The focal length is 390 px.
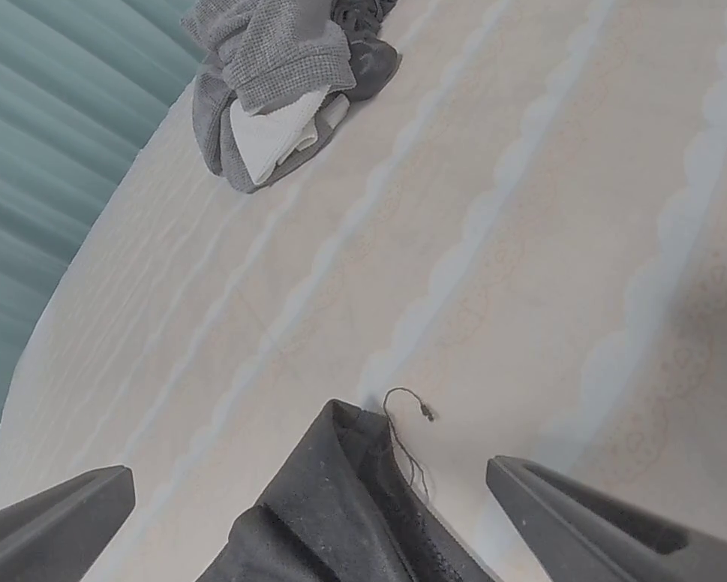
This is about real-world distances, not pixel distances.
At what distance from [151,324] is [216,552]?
0.25 metres

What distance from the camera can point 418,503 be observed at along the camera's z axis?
132 millimetres

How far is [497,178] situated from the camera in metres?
0.17

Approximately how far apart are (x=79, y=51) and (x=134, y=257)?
3.696 ft

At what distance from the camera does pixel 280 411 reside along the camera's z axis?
0.19 m

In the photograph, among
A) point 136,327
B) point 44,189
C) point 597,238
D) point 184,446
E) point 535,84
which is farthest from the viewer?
point 44,189

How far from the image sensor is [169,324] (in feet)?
1.06

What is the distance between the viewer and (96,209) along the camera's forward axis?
50.75 inches

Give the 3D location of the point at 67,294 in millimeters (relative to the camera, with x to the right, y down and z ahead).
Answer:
(-760, 14, 826)

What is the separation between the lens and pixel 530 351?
13.5cm

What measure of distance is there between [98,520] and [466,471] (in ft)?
0.37

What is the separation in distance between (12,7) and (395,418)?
5.418ft

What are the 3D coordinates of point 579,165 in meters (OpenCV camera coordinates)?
(0.091, -0.050, 0.149)

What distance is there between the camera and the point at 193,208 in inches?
16.19

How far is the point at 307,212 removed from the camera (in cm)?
25.6

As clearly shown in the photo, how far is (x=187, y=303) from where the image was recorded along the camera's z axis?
1.035 ft

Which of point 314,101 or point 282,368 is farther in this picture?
point 314,101

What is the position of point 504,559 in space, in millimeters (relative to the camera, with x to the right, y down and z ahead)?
(47, 84, 109)

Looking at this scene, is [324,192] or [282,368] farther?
[324,192]

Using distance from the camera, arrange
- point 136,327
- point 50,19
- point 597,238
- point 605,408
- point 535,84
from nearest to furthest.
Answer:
point 605,408, point 597,238, point 535,84, point 136,327, point 50,19

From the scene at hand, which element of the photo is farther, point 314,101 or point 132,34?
point 132,34

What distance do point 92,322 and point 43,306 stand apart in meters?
1.28

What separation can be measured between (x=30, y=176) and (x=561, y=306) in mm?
1675
